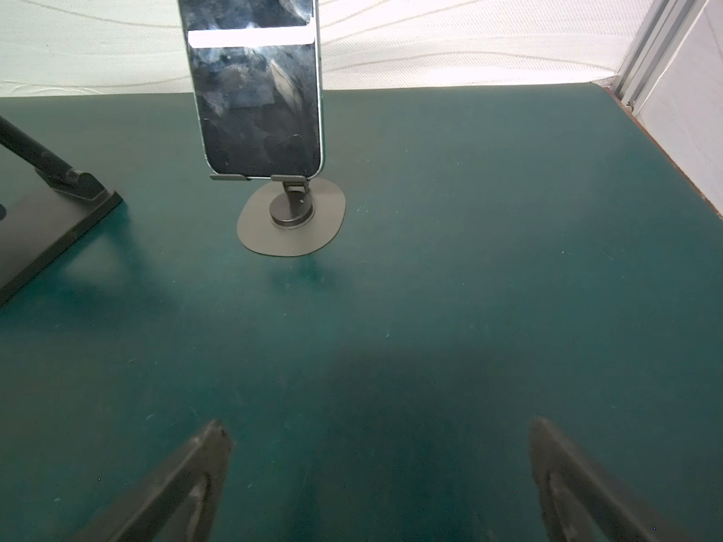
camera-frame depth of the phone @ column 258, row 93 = 16.8 cm.
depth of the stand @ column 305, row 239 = 23.4 cm.
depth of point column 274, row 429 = 16.2 cm.
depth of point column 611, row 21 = 31.6 cm.
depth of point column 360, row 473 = 14.8 cm.
